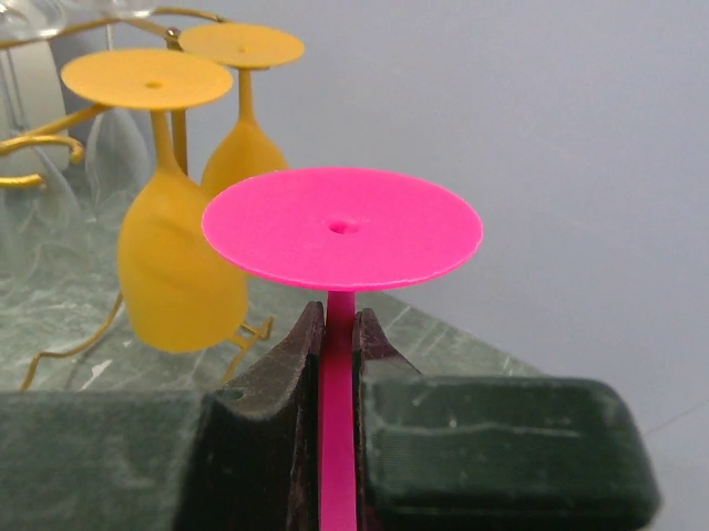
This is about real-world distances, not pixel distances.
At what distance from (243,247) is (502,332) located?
0.560 meters

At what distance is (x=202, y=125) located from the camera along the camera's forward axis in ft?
1.880

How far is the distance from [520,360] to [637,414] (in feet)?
0.572

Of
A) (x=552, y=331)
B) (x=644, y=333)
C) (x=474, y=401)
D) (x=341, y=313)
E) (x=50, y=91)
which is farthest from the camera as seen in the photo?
(x=552, y=331)

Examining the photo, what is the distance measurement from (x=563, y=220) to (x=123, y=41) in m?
0.563

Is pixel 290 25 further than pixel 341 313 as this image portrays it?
Yes

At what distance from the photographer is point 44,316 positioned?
1.521 feet

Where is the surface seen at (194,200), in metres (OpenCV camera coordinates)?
(-0.099, -0.036, 0.254)

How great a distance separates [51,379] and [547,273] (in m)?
0.549

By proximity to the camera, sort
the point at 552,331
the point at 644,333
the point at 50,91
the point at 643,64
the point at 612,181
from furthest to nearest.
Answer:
the point at 552,331 → the point at 644,333 → the point at 50,91 → the point at 612,181 → the point at 643,64

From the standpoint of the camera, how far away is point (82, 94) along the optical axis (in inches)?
7.34

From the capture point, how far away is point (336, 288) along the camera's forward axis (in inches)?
3.89

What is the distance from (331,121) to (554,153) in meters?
0.247

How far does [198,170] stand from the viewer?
62.3cm

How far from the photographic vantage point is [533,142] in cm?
43.9

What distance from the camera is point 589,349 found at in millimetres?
568

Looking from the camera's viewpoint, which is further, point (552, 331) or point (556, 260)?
point (552, 331)

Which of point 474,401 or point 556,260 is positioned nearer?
point 474,401

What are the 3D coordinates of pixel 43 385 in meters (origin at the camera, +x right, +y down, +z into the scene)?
(-0.309, 0.119, 0.417)

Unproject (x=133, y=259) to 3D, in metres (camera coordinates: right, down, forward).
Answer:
(-0.134, -0.002, 0.253)

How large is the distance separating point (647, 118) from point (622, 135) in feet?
0.077

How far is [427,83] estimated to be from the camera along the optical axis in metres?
0.444

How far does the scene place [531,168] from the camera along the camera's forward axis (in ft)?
1.496
